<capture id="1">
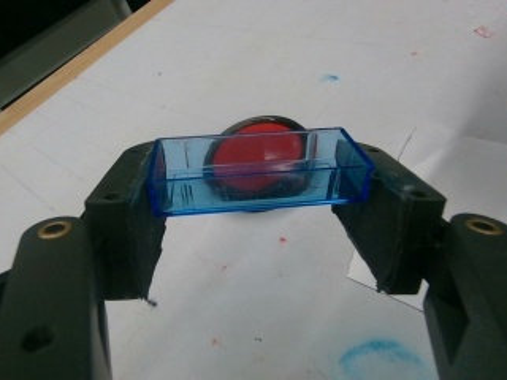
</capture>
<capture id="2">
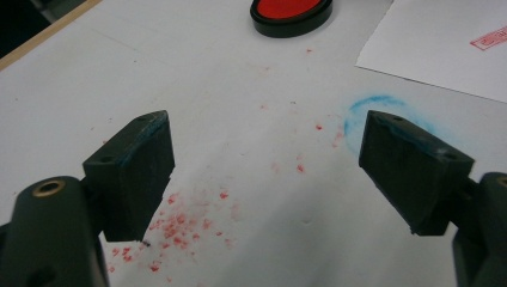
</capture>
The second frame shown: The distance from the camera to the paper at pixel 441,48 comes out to 6.6 inches.
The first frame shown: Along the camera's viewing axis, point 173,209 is 3.2 inches out.
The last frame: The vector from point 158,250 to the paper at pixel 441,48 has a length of 8.3 inches.
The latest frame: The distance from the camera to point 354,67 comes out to 6.9 inches.
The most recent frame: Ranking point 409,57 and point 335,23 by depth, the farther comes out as point 335,23.
